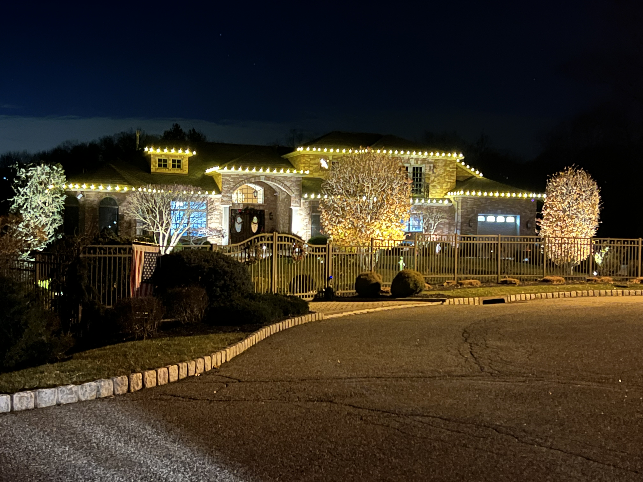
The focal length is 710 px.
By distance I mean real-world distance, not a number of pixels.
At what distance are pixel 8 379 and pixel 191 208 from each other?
86.0 ft

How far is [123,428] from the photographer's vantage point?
663cm

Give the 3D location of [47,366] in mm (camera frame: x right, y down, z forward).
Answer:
(-3349, 1540, 8656)

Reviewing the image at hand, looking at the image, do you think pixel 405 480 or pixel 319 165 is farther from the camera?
pixel 319 165

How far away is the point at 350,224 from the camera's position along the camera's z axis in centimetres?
3012

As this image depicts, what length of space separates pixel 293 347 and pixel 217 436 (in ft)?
15.2

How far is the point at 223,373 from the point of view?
905 centimetres

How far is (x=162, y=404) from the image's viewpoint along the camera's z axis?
7504mm

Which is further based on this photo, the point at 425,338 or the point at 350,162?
the point at 350,162

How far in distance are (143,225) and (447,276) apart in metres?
17.5

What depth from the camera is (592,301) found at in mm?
18984

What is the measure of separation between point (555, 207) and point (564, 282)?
8.79 metres

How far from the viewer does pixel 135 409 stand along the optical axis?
7309mm

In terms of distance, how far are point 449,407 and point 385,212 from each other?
75.0 feet

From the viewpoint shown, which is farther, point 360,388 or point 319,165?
point 319,165

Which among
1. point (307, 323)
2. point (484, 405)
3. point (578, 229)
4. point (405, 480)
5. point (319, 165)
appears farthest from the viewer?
point (319, 165)

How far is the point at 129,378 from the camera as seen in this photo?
807cm

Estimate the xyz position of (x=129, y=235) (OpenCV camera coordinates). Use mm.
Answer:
(-9085, -237, 33438)

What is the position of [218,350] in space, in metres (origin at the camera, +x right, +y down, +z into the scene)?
(-1.44, 1.52, 9.84)

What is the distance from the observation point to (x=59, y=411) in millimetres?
7273

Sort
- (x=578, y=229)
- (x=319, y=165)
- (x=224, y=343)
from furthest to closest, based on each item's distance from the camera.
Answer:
1. (x=319, y=165)
2. (x=578, y=229)
3. (x=224, y=343)

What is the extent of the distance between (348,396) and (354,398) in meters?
0.09

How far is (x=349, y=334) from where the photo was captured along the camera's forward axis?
40.4ft
